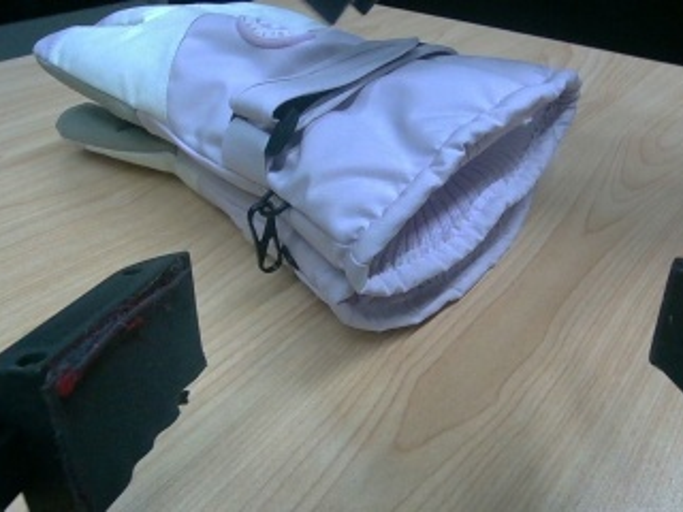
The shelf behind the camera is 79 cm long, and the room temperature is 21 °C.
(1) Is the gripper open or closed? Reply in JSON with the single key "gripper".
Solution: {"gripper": "open"}
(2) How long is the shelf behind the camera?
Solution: 79 cm
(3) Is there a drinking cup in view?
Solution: No, there isn't.
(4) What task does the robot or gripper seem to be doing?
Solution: Picking up a pair of padded gloves
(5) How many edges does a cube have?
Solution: 12 edges
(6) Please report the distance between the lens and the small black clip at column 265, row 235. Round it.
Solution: Close to 6 inches.
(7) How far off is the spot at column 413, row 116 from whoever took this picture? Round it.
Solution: I'd estimate 6 inches.
